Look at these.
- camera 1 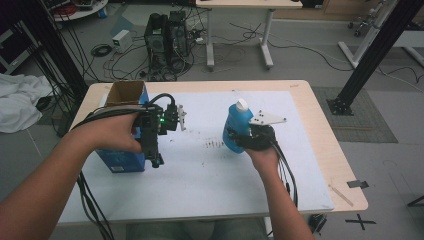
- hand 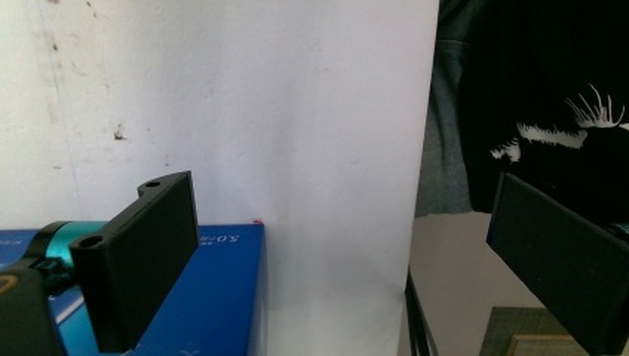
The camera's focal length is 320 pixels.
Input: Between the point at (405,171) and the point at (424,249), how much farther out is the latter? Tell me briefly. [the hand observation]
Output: Roughly 84.0 cm farther from the camera.
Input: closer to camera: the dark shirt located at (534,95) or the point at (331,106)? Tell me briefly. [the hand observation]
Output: The point at (331,106) is nearer.
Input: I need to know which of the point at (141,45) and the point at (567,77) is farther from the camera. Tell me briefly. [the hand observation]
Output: The point at (567,77), by depth.
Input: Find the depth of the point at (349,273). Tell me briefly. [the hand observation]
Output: Roughly 32.4 cm from the viewpoint.
